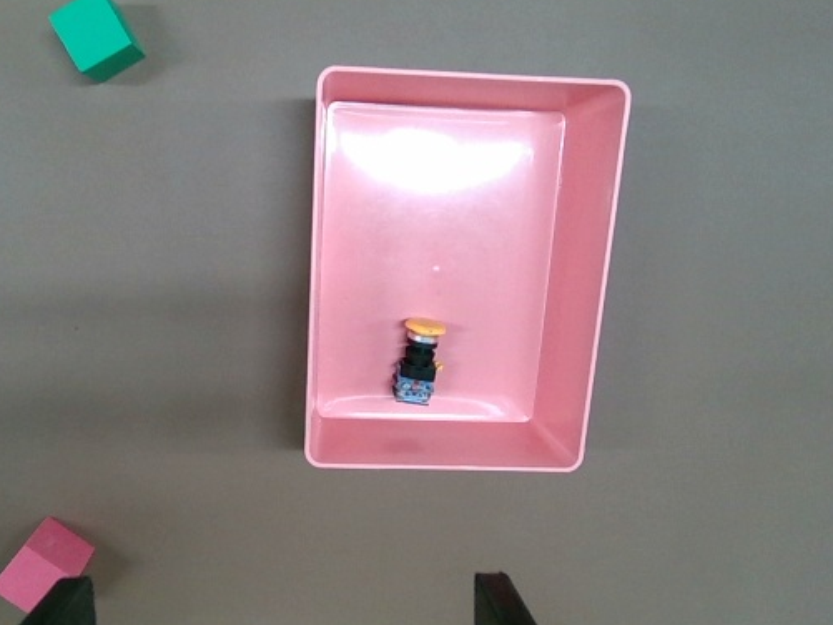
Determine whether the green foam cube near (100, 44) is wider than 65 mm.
No
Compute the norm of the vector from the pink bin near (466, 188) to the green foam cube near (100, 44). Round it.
Roughly 34 cm
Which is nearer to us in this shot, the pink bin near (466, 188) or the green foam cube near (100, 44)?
The green foam cube
